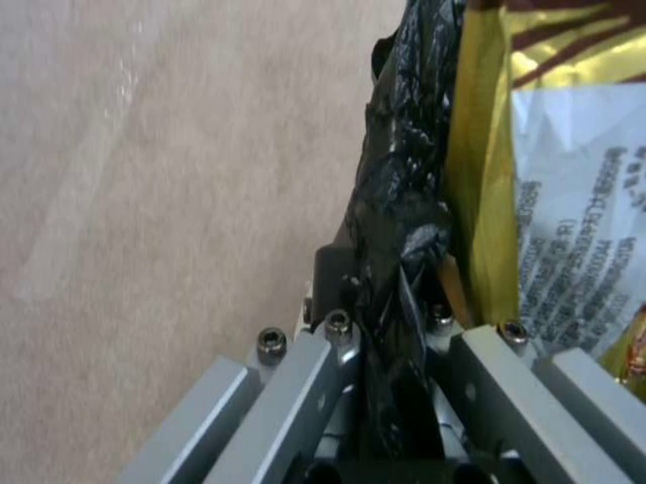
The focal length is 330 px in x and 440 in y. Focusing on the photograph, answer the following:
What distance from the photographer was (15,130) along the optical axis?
459mm

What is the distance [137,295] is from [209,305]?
89mm

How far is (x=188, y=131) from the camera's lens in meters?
0.465

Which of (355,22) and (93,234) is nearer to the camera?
(93,234)

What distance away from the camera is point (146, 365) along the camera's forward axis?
14.73 inches

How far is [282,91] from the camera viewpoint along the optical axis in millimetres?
491

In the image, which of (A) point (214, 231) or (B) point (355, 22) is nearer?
(A) point (214, 231)

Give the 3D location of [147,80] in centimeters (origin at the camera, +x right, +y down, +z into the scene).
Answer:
(-26.2, -18.6, 49.2)

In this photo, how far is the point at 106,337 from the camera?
0.380m

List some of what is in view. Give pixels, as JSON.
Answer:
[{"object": "glossy black bag liner", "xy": [397, 202]}, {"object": "yellow snack wrapper", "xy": [482, 202]}]

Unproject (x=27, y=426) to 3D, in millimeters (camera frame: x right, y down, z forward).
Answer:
(-320, 148, 355)

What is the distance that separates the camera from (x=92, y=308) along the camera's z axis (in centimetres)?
38.9

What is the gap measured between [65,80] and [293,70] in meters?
0.342

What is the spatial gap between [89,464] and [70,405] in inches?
2.15

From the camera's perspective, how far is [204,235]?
417 millimetres

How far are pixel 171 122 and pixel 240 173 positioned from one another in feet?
0.405

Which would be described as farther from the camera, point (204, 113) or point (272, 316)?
point (204, 113)

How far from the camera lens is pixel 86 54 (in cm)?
50.5
